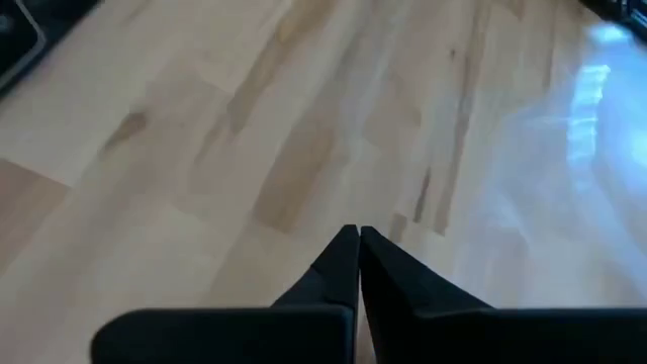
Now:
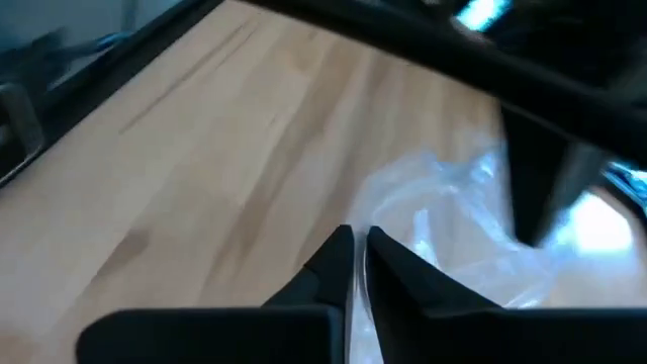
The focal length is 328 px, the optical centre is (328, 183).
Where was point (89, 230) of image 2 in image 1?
[96, 110]
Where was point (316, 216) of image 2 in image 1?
[308, 105]
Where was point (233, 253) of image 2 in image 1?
[222, 134]
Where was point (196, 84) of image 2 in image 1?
out of view
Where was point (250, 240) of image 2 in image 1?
[239, 123]
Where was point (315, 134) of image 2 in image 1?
[313, 26]
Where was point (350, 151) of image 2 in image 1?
[351, 42]
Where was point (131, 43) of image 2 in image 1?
out of view
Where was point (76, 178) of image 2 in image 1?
[82, 67]
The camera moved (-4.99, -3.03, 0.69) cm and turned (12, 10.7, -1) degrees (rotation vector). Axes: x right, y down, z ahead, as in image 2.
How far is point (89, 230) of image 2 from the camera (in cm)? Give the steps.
Match in image 1: (96, 110)
Lens distortion: small
With the camera's turn undone = (96, 110) rotated by (-12, -10.7, 1) degrees = (-1, 169)
Shift in x = -1 - 89 = -90 px
Pixels from centre = -1 - 328 = -329 px
Depth = (focal length * move right - pixels from centre * move ahead) / shift = (328 * (-4.99) - (-329) * 0.69) / (-90) = (-1636.72 - (-227.01)) / (-90) = -1409.71 / (-90) = 15.7 cm
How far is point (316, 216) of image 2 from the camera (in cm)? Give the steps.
Match in image 1: (308, 105)
Lens distortion: small
With the camera's turn undone = (308, 105) rotated by (-12, -10.7, 1) degrees = (247, 173)
Shift in x = 247 - 316 = -69 px
Pixels from centre = 247 - 328 = -81 px
Depth = (focal length * move right - pixels from centre * move ahead) / shift = (328 * (-4.99) - (-81) * 0.69) / (-69) = (-1636.72 - (-55.89)) / (-69) = -1580.83 / (-69) = 22.9 cm
